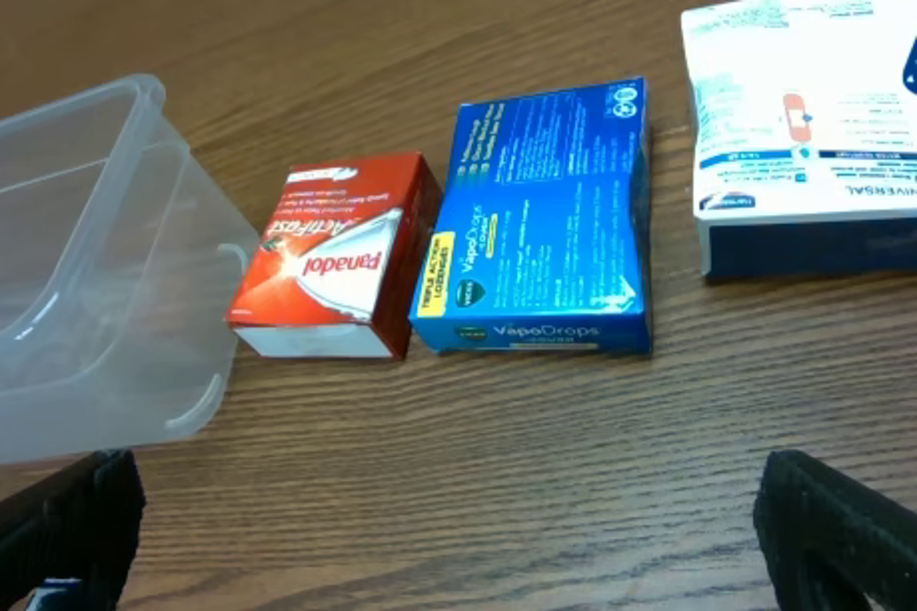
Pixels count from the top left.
Should someone behind the camera, looking the same way, grab the white box located at column 848, row 184 with their left or right hand to avoid reaching across their body?
right

Suppose a robot drags the white box located at column 848, row 184 a little to the left. Relative to the image, is that away from the centre or toward the centre?
toward the centre

